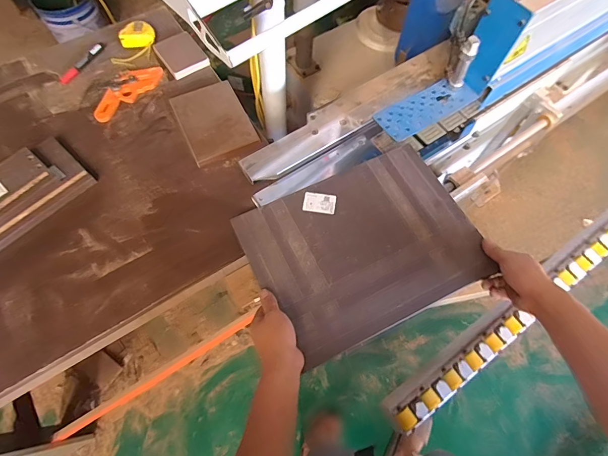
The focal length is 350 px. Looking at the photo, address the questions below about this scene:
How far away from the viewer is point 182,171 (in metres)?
0.72

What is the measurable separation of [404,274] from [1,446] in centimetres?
120.1

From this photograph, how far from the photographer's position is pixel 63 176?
0.71 meters

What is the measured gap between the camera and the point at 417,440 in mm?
1257

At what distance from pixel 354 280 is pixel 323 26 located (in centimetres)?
165.9

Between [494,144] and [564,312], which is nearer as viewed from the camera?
[564,312]

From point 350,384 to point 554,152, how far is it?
1.53 meters

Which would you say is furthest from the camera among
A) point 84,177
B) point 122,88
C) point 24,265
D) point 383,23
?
point 383,23

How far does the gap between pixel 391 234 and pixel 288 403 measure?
0.33 m

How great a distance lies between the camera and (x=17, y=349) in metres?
0.58

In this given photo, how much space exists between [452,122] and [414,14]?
0.45 metres

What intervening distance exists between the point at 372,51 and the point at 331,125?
2.363 feet

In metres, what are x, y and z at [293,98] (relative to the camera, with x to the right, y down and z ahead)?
(-0.041, -0.489, 1.322)

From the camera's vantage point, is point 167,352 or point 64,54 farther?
point 167,352

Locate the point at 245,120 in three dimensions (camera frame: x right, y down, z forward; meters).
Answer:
(-0.126, -0.233, 0.760)

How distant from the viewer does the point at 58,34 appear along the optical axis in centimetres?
182.9

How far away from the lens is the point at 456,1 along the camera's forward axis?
0.93 meters

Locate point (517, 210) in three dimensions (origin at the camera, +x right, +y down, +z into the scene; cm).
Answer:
(102.6, -8.6, 168.2)

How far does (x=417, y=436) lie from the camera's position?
1.26m

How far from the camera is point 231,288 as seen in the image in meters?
1.47

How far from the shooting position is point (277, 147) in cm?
72.0

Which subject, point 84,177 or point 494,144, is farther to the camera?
point 494,144

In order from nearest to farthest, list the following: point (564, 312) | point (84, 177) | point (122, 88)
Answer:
point (564, 312) < point (84, 177) < point (122, 88)
